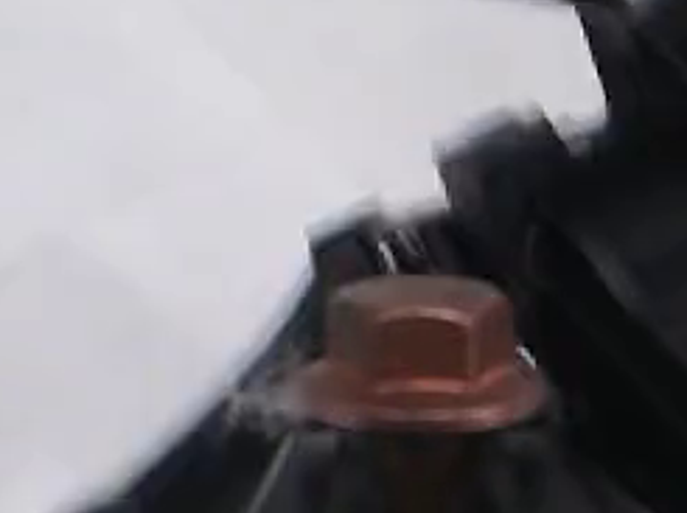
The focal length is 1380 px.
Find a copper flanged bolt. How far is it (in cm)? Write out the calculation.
Pixel: (422, 349)
Endpoints: (327, 351), (523, 356)
Size in pixels = √((523 − 327)² + (356 − 351)²) = 196 px
Physical size ≈ 1.6 cm
Depth = focal length × physical size ÷ size in pixels = 1380 × 1.6 ÷ 196 = 11.3 cm
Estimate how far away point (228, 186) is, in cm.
72.8
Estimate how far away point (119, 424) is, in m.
0.57
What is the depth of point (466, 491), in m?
0.11
